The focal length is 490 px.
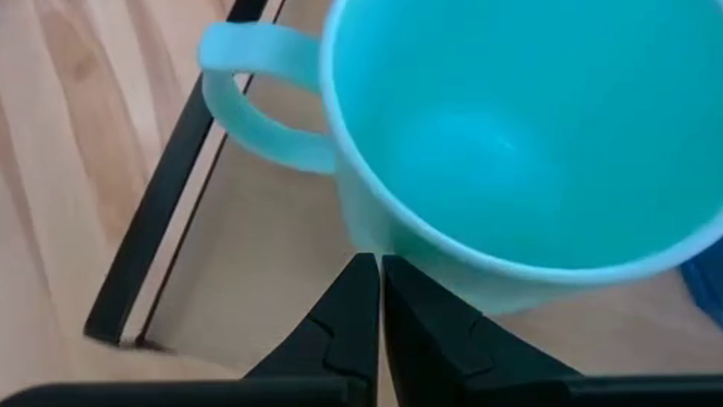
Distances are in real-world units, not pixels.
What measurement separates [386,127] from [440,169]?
0.023 meters

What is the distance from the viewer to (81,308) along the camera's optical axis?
12.34 inches

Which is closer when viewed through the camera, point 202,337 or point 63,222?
point 202,337

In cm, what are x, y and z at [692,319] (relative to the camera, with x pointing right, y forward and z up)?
(11.2, 16.9, -3.9)

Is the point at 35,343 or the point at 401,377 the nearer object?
the point at 401,377

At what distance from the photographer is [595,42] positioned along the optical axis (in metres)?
0.122

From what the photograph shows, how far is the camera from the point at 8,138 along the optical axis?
0.352 m

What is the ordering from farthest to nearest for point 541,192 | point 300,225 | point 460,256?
point 300,225, point 541,192, point 460,256

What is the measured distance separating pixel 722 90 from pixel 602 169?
0.037 meters

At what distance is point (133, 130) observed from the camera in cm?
35.5

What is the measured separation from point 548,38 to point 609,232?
0.053 m

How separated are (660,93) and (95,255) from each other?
13.12 inches

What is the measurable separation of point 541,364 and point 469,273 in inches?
0.98

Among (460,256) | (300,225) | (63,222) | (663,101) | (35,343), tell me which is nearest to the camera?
(460,256)

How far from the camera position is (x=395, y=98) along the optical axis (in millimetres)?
149

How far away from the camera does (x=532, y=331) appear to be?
0.167 m

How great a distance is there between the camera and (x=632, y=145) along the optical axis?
122 mm

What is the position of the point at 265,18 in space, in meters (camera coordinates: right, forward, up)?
(-0.036, 0.179, 0.069)

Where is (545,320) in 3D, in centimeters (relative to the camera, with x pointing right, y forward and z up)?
(6.2, 16.8, -4.0)

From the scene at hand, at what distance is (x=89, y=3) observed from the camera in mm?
393

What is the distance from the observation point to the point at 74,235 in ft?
1.080

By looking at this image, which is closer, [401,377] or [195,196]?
[401,377]

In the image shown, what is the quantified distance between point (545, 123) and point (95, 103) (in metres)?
0.341
